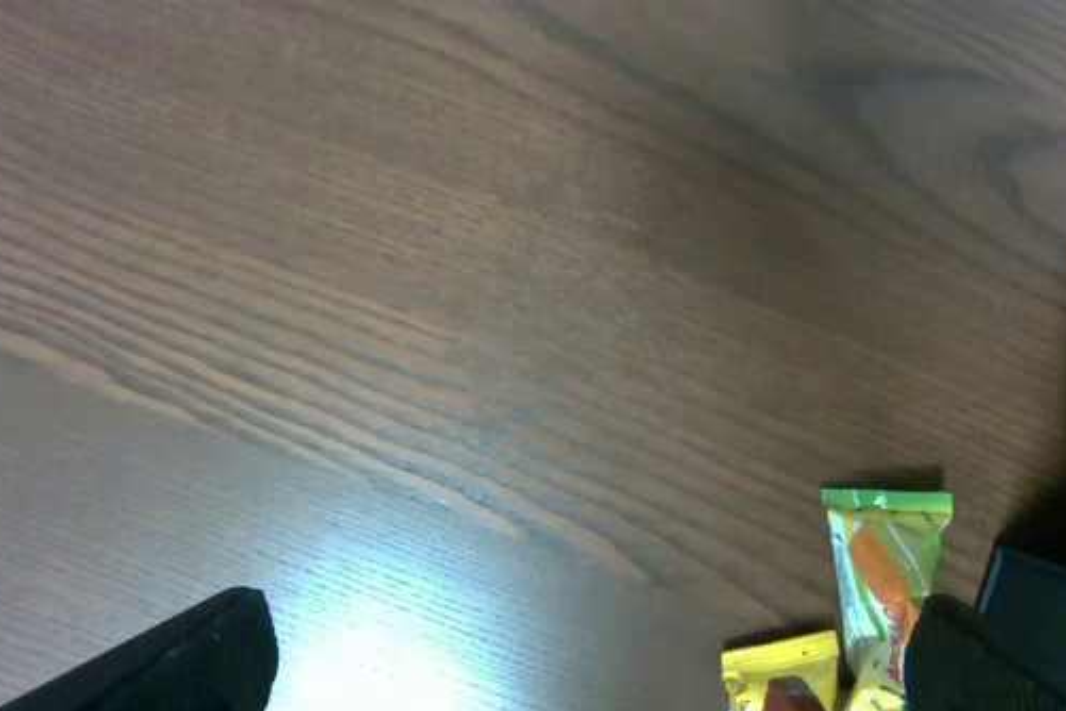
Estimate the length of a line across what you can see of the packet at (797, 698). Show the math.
True size ≈ 4.7 cm
Opposite edges: (728, 698), (835, 698)
Size in the image = 835 - 728 = 107 px
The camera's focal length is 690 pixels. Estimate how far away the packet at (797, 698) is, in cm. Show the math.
Depth = focal length · true size / size in the image = 690 · 4.7 / 107 = 30.3 cm
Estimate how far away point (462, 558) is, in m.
0.321
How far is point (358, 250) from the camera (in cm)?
32.0
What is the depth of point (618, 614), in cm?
32.4
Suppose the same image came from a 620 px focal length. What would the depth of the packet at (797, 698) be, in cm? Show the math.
Depth = focal length · true size / size in the image = 620 · 4.7 / 107 = 27.2 cm
